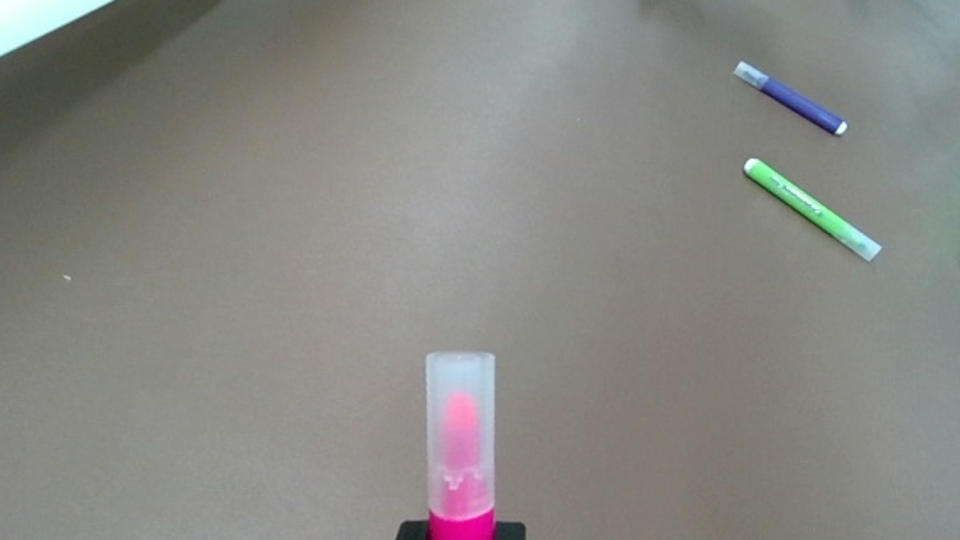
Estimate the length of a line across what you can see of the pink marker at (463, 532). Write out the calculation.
Real span ≈ 1.4 cm
Opposite edges: (431, 532), (493, 532)
Span in the image = 493 - 431 = 62 px
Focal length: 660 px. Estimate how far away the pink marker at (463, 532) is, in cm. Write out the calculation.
Depth = focal length · real span / span in the image = 660 · 1.4 / 62 = 14.9 cm
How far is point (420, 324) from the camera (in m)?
0.361
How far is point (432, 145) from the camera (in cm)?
47.6
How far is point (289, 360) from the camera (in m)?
0.323
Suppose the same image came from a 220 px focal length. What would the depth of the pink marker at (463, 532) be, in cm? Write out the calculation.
Depth = focal length · real span / span in the image = 220 · 1.4 / 62 = 5.0 cm
